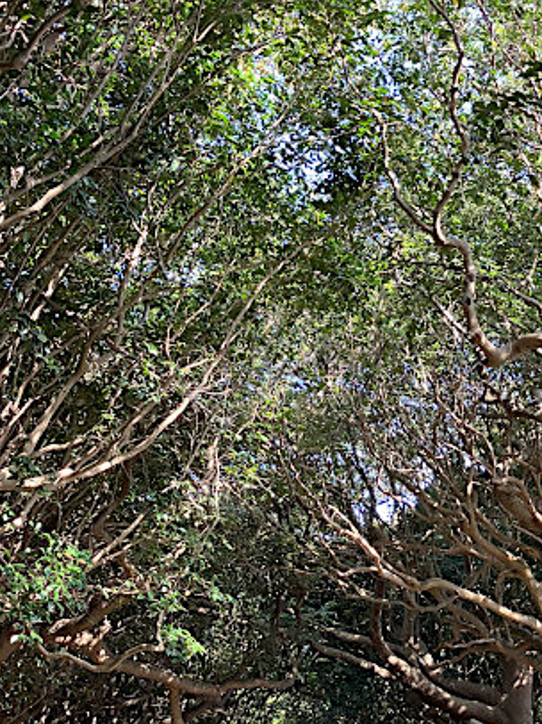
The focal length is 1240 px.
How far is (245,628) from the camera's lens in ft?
54.5

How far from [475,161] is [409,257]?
175 cm

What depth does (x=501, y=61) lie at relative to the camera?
9597mm

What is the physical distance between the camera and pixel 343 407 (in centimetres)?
1364

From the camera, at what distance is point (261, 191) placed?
10.4 metres

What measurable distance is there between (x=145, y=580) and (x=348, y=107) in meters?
4.36

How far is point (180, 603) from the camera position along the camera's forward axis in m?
11.7

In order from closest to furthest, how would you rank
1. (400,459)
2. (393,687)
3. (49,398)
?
(49,398) < (400,459) < (393,687)

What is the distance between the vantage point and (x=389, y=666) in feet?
48.2

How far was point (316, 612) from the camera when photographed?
51.2 feet

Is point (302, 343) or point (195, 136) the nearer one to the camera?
point (195, 136)

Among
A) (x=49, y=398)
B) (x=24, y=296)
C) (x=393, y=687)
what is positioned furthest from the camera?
(x=393, y=687)

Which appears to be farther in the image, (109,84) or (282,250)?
(282,250)

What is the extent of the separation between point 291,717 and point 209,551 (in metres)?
15.4

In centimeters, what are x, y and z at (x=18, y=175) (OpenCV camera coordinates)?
(-152, -112, 752)

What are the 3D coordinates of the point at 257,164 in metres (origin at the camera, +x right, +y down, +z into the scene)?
(-0.11, -1.60, 10.21)

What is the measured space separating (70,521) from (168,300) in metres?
2.40

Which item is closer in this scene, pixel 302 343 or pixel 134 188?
pixel 134 188

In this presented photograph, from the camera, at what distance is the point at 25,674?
12.7m

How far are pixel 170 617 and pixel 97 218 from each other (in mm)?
6644

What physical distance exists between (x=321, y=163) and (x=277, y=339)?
2.93m

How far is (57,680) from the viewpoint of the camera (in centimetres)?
1261

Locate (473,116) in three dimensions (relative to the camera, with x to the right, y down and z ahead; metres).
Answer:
(1.55, -1.87, 9.57)
